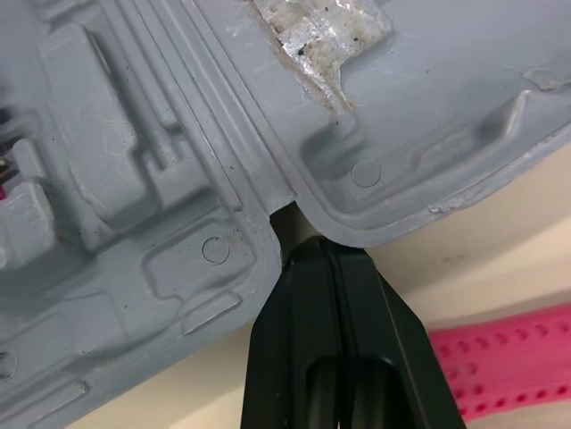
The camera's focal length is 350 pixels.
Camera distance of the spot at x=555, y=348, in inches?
3.8 inches

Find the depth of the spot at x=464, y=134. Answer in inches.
3.4 inches

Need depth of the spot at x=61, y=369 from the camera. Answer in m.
0.094 meters

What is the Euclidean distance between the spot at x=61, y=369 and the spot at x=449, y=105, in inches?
5.0 inches

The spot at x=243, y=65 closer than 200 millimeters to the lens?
Yes

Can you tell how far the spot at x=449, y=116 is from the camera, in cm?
9.1 centimeters

